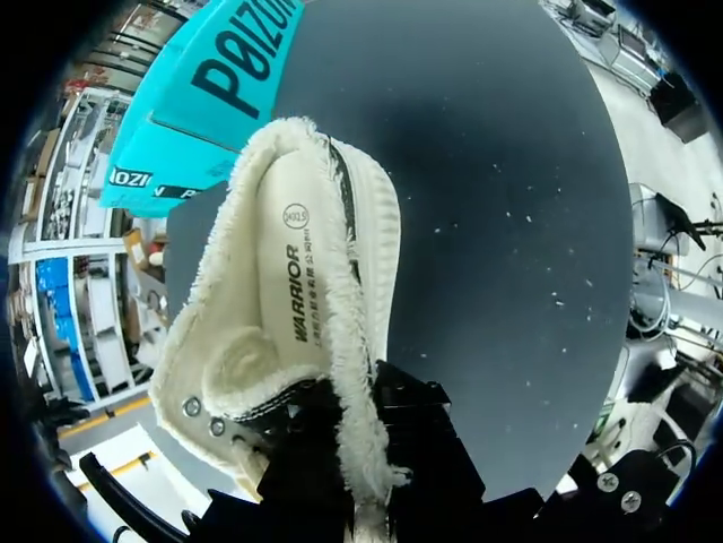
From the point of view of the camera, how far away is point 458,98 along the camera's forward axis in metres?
0.164

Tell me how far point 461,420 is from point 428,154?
0.240 meters

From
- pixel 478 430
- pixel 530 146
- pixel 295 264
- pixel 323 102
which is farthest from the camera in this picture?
pixel 323 102

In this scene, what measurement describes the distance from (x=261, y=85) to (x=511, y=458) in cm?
51.2

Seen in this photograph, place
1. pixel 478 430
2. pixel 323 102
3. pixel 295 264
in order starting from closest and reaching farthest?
pixel 295 264, pixel 478 430, pixel 323 102

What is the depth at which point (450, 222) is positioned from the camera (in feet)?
0.584

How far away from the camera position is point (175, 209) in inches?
12.15

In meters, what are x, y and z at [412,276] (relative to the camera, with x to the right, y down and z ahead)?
(0.036, -0.001, 0.190)

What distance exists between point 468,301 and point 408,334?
0.056 metres

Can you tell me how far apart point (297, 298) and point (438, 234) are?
12.7 cm

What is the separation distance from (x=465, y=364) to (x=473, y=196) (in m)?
0.139

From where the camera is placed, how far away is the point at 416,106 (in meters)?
0.178

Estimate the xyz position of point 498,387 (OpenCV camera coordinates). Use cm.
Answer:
(11.4, 9.6, 17.1)

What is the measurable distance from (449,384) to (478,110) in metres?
0.247

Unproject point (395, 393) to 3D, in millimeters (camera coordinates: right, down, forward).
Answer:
(11, 45, 87)

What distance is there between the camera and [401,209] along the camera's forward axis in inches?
7.47

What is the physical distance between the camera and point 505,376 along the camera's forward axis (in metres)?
0.169

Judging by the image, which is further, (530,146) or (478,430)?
(478,430)

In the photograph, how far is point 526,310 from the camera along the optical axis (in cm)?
16.2

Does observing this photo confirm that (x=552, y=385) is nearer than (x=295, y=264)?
No

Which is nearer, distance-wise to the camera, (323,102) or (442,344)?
(442,344)

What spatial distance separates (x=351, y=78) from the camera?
194 millimetres

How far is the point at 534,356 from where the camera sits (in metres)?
0.160
